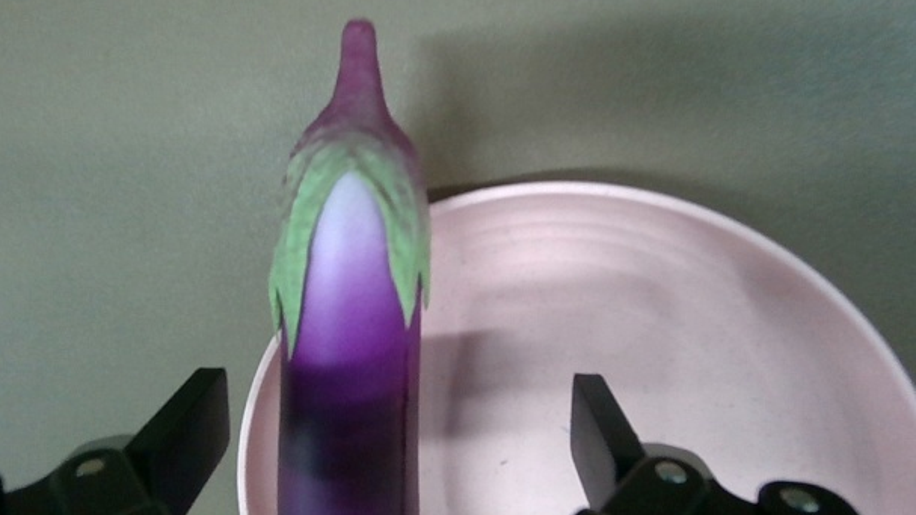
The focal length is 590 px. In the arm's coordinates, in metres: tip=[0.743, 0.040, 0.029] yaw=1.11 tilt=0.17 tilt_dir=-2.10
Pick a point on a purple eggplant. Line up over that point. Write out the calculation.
Purple eggplant: at (350, 263)
Going straight down, the gripper lands at: (401, 407)
Offset right in the picture ~ -0.003 m
Offset up in the picture ~ 0.048 m
Picture right, in the arm's axes = (cos(yaw), sin(yaw)) = (cos(1.11), sin(1.11)) = (0.445, 0.896)
Picture up, in the arm's axes = (-sin(yaw), cos(yaw)) = (-0.896, 0.445)
Move = offset right * picture right + offset up * picture up = -0.003 * (0.445, 0.896) + 0.048 * (-0.896, 0.445) = (-0.044, 0.019) m
Target = tip + move = (0.743, 0.040) + (-0.044, 0.019) = (0.699, 0.059) m
Distance to move = sqrt((-0.044)**2 + 0.019**2) = 0.048 m
Already lined up (within 0.02 m)? 0.048 >= 0.02, so no
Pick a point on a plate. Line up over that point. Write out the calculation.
Plate: at (732, 357)
Going straight down, the gripper lands at: (401, 407)
Offset right in the picture ~ 0.094 m
Offset up in the picture ~ 0.010 m
Picture right, in the arm's axes = (cos(yaw), sin(yaw)) = (cos(1.11), sin(1.11)) = (0.445, 0.896)
Picture up, in the arm's axes = (-sin(yaw), cos(yaw)) = (-0.896, 0.445)
Move = offset right * picture right + offset up * picture up = 0.094 * (0.445, 0.896) + 0.010 * (-0.896, 0.445) = (0.033, 0.089) m
Target = tip + move = (0.743, 0.040) + (0.033, 0.089) = (0.776, 0.129) m
Distance to move = sqrt(0.033**2 + 0.089**2) = 0.095 m
Already lined up (within 0.02 m)? 0.095 >= 0.02, so no
